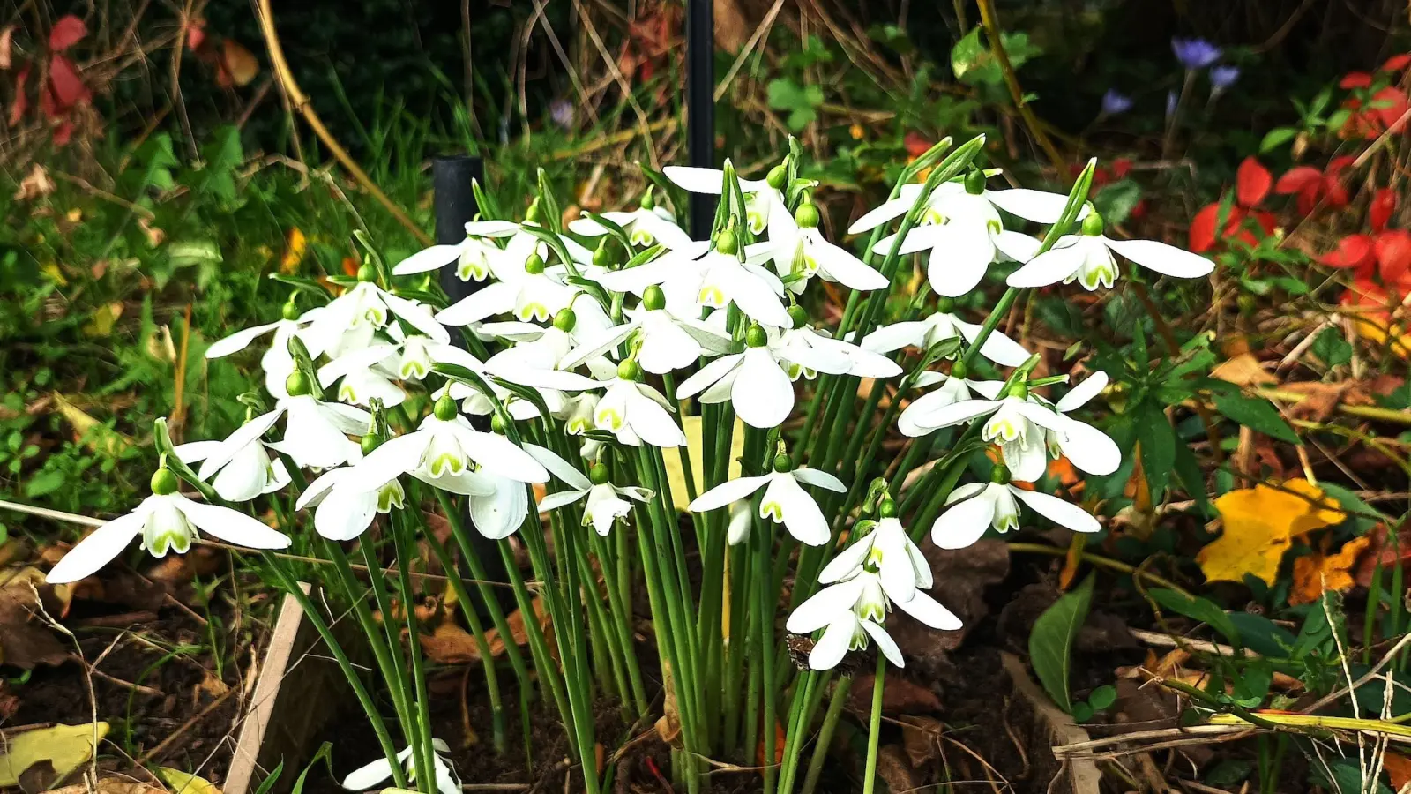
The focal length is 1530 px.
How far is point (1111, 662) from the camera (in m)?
0.432
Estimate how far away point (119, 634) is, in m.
0.430
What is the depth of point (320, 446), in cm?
29.6
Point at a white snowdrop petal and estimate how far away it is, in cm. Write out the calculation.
Location: (1163, 258)
Opposite edges: (1104, 241), (1213, 270)
Span in the image = √((1213 − 1104)² + (270 − 241)²) = 113 px
True span ≈ 2.2 cm
Depth = focal length × true span / span in the image = 1530 × 2.2 / 113 = 29.8 cm
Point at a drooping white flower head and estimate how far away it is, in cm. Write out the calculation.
Location: (164, 530)
Opposite edges: (51, 570), (282, 533)
Span in the image = √((282 − 51)² + (570 − 533)²) = 234 px
True span ≈ 4.4 cm
Depth = focal length × true span / span in the image = 1530 × 4.4 / 234 = 28.8 cm
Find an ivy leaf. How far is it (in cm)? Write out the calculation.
Location: (1058, 641)
Opposite edges: (1048, 695), (1090, 573)
Span in the image = √((1090 − 1048)² + (695 − 573)²) = 129 px
True span ≈ 3.3 cm
Depth = focal length × true span / span in the image = 1530 × 3.3 / 129 = 39.1 cm
